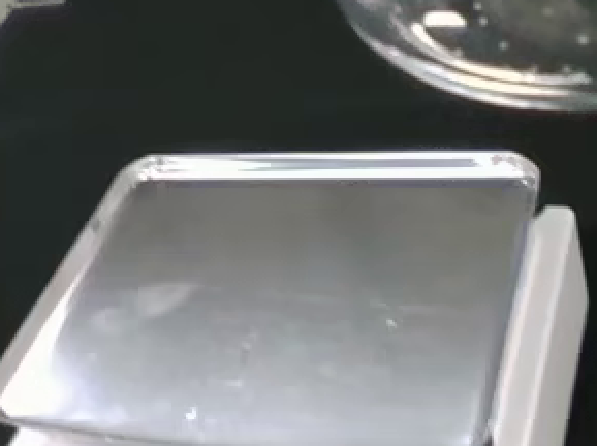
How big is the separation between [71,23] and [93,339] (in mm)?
444

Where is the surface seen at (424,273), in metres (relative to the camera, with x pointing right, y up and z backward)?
(0.045, -0.018, -0.465)

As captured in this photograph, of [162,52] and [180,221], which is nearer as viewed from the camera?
[180,221]

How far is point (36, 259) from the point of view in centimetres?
65.8

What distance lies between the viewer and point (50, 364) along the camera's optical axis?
18.36 inches

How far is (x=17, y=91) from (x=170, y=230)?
1.080 ft

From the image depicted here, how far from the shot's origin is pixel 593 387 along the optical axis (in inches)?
20.03

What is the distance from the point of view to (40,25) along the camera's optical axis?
2.877 ft

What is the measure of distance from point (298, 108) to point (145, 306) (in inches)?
10.16

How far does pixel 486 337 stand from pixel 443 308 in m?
0.021

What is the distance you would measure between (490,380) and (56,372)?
0.513ft

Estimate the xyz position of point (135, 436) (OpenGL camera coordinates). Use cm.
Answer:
(-5.5, -7.2, -43.3)

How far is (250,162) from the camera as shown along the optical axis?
0.545 meters

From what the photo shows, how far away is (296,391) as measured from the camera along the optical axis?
43.3cm

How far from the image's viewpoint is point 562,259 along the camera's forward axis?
479mm

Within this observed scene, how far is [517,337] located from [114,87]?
0.415 metres

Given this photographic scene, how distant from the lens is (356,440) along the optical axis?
1.349ft

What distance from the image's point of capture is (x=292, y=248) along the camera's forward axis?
1.615ft

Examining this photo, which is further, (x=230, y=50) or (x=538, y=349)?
(x=230, y=50)

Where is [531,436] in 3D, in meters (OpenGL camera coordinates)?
(0.074, -0.068, -0.420)
